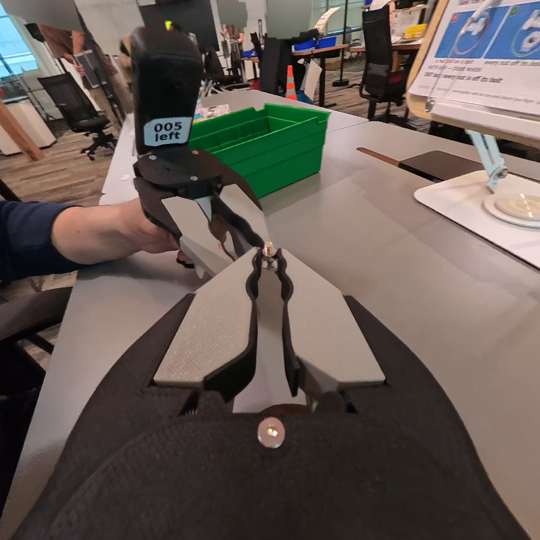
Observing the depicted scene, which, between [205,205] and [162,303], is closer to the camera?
[205,205]

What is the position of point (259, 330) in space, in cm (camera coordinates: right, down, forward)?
(-1.1, 6.1, 23.6)

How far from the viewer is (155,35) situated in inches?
5.84

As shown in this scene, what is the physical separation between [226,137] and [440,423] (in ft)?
1.951

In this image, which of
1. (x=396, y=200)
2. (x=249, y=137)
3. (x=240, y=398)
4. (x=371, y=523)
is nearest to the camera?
(x=371, y=523)

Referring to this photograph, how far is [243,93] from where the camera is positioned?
1370mm

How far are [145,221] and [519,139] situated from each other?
0.372 m

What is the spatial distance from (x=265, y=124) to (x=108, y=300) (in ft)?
1.651

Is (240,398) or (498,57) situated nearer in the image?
(240,398)

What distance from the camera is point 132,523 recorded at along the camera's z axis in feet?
0.124

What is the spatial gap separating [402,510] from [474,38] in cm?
39.5

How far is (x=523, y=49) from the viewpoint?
210 millimetres

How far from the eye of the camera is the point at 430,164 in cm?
44.5

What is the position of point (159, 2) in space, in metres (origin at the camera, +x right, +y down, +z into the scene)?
(-2.141, -5.196, 4.575)

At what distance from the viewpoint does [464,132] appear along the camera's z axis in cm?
197.9

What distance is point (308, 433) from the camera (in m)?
0.049

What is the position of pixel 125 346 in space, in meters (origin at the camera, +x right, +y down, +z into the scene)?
(-0.150, 0.080, 0.242)

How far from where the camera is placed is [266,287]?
276 mm

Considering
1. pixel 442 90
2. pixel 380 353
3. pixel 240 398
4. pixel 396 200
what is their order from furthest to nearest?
pixel 396 200
pixel 442 90
pixel 240 398
pixel 380 353

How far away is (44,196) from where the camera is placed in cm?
270.3

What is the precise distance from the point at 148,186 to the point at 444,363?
0.284m

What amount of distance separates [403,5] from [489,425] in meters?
5.693

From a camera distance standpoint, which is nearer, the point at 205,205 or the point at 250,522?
the point at 250,522
